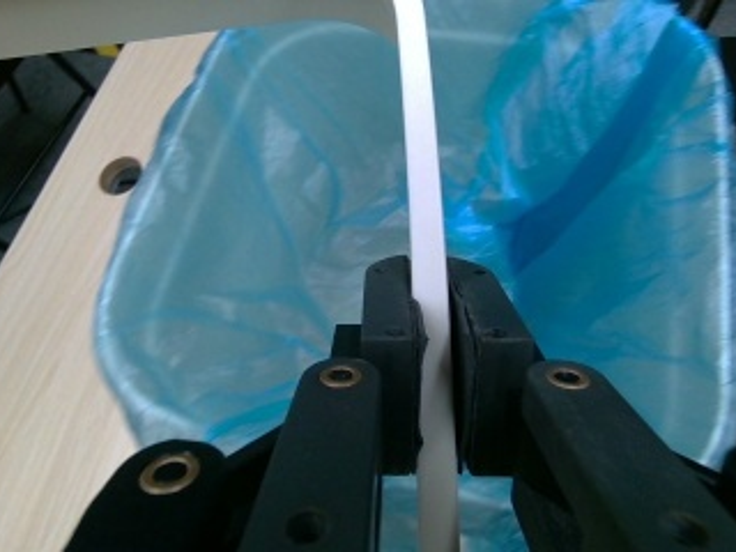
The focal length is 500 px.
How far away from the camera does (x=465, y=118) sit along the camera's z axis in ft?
0.704

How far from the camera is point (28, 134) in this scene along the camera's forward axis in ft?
4.788

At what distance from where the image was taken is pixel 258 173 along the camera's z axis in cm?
20.6

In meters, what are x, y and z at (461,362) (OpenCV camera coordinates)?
(0.016, 0.015, 0.085)

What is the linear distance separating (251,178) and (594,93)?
5.21 inches

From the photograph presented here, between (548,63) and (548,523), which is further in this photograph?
(548,63)

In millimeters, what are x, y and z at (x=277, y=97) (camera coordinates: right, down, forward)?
(-37, -74, 207)

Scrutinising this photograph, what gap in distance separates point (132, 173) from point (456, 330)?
1.815 feet

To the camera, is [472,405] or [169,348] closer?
[472,405]

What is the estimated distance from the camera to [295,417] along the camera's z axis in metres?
0.065

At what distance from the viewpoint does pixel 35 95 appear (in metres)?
1.520

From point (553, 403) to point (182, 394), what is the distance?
115 millimetres

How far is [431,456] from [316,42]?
0.180 m

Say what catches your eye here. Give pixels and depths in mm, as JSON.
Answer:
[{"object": "bag-lined bin", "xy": [277, 231], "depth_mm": 212}]

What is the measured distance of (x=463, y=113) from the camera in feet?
0.702

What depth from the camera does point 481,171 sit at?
201 millimetres

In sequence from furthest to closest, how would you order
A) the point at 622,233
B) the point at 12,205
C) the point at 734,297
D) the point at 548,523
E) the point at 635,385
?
1. the point at 12,205
2. the point at 622,233
3. the point at 635,385
4. the point at 734,297
5. the point at 548,523

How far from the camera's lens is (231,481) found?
0.207 ft
